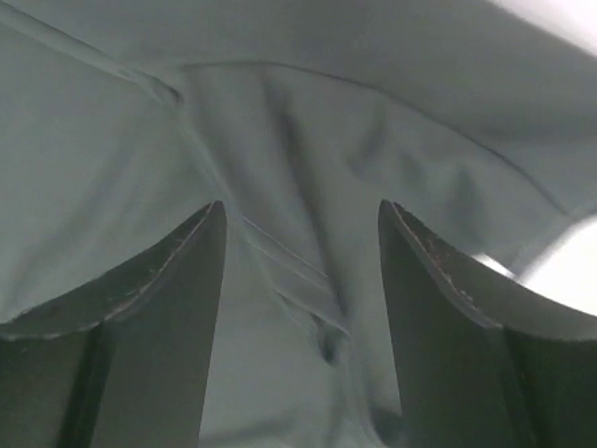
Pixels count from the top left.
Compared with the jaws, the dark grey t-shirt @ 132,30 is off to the left.
